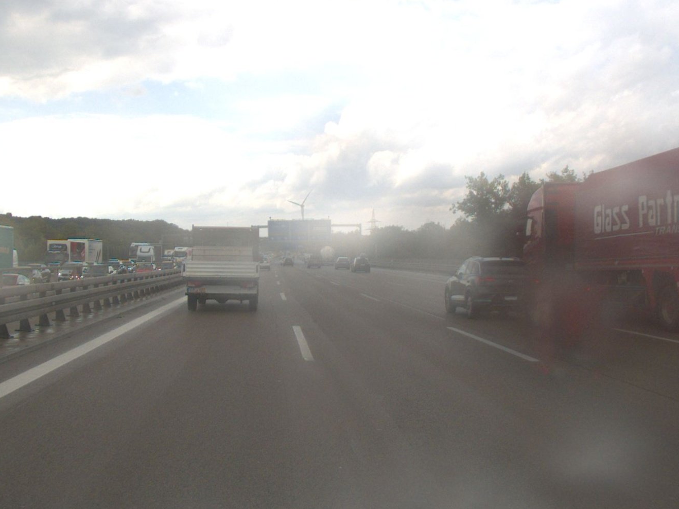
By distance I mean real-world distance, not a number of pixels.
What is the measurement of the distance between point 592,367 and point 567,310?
12.8 metres

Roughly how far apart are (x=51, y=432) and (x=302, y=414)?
231cm

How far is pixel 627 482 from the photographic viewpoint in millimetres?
5754

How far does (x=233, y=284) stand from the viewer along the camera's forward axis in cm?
2351

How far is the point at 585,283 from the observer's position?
22.5 metres

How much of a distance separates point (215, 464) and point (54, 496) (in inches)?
46.7

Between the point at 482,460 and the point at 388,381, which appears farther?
the point at 388,381

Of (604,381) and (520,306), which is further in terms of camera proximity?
(520,306)

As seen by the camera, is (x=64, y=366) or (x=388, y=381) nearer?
(x=388, y=381)

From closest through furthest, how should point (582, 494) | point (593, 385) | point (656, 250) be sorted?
point (582, 494), point (593, 385), point (656, 250)

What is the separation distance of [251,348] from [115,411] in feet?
18.4

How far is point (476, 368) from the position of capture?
11419 millimetres

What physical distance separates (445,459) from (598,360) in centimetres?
692

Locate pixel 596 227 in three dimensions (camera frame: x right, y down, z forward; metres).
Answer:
(6.80, -0.67, 22.42)

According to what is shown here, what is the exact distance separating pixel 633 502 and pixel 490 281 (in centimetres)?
1462

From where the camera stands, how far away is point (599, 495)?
17.8ft

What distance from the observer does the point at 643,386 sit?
9951mm

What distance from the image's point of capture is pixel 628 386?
32.8 ft

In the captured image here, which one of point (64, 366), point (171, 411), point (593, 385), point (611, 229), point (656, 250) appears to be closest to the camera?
point (171, 411)

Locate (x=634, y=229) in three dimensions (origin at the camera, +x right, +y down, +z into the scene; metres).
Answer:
(7.00, -0.56, 20.12)

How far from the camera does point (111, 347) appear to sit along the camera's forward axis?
1345cm

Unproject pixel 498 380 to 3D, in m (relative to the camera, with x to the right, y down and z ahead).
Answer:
(1.98, 1.50, 10.51)

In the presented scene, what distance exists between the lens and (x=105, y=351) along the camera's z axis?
505 inches
